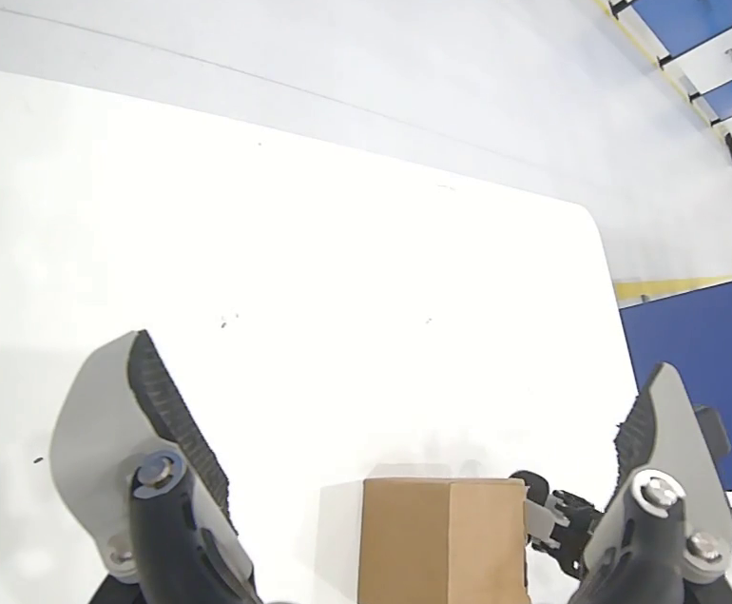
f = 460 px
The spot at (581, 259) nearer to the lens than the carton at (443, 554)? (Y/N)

N

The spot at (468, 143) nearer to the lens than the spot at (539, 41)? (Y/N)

Y

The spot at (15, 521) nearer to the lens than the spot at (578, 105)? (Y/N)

Y

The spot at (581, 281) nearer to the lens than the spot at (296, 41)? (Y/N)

Y

